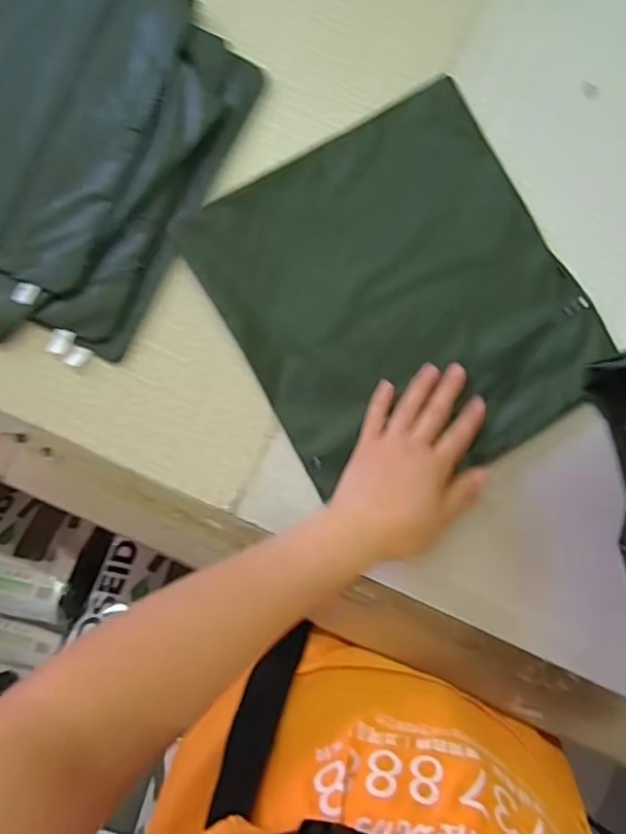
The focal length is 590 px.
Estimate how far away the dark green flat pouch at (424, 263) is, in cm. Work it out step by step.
Edge pixels: (310, 149), (488, 464)
Real size ≈ 29.7 cm
Size in the image = √((488 - 310)² + (464 - 149)²) = 362 px
Depth = focal length · real size / size in the image = 590 · 29.7 / 362 = 48.4 cm
